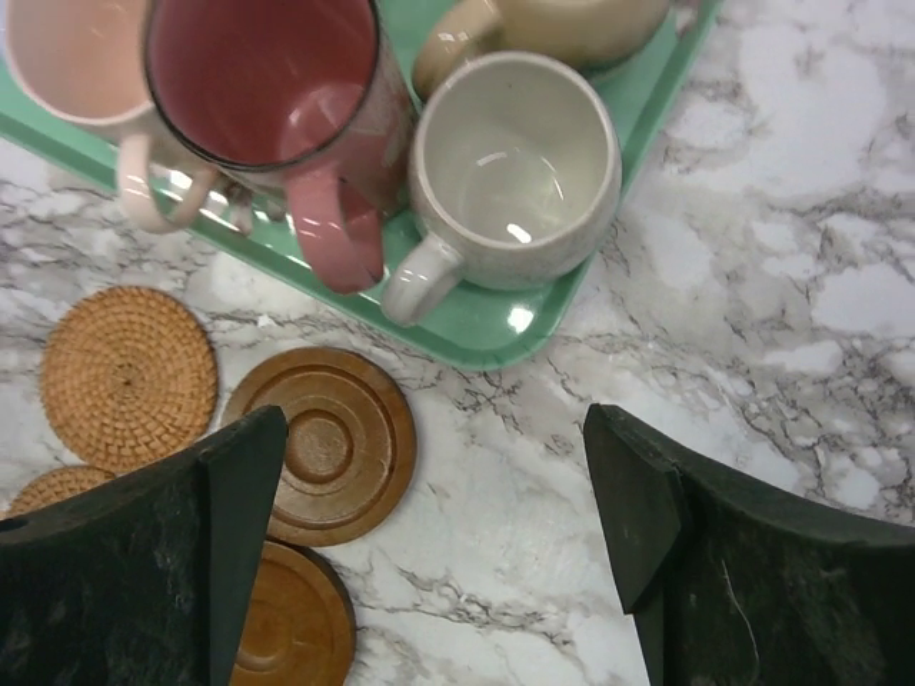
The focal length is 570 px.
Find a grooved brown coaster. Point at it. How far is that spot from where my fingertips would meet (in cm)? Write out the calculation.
Where the fingertips would meet: pixel (434, 414), depth ≈ 14.9 cm
Grooved brown coaster: pixel (350, 449), depth ≈ 30.7 cm
Forward = object depth − fingertip depth = 30.7 − 14.9 = 15.8 cm
Right of the fingertips ≈ -5.3 cm
Down from the fingertips ≈ 3.8 cm
Distance = √(forward² + right² + down²) = √(15.8² + (-5.3)² + 3.8²) = 17.1 cm
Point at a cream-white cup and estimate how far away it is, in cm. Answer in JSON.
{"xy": [516, 165], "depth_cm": 29.3}
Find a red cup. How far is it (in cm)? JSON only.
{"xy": [288, 93], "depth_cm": 28.5}
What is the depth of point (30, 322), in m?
0.331
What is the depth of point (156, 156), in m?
0.258
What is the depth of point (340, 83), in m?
0.296
